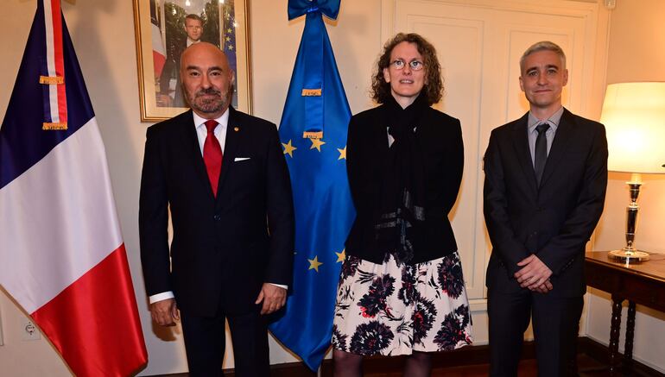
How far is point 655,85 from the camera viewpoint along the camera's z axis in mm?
2139

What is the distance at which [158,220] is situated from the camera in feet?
5.38

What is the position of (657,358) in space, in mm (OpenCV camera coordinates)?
(2079, 1088, 2531)

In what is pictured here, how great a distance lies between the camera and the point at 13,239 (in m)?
1.91

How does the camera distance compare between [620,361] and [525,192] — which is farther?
[620,361]

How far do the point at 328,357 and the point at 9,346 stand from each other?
1.91 metres

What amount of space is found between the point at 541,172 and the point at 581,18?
1.80m

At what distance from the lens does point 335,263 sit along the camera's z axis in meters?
2.28

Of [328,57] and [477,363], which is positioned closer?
[328,57]

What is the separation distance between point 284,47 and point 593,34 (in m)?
2.22

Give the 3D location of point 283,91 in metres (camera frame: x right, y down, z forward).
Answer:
(-0.31, -0.62, 2.50)

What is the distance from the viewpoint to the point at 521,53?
2758mm

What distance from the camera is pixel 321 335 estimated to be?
2.27 metres

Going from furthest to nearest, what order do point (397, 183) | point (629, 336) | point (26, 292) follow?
point (629, 336) > point (26, 292) > point (397, 183)

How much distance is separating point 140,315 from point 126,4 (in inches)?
72.6

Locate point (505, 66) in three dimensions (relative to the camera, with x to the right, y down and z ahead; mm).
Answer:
(1203, -846, 2750)

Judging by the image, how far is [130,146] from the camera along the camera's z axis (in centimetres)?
235

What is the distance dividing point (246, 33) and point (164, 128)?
3.36 feet

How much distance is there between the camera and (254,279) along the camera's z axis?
1.64m

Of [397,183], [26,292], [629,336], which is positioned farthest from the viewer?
[629,336]

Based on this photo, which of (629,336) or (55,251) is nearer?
(55,251)

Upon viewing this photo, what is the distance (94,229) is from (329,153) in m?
1.28

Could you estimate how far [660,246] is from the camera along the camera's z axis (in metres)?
2.52
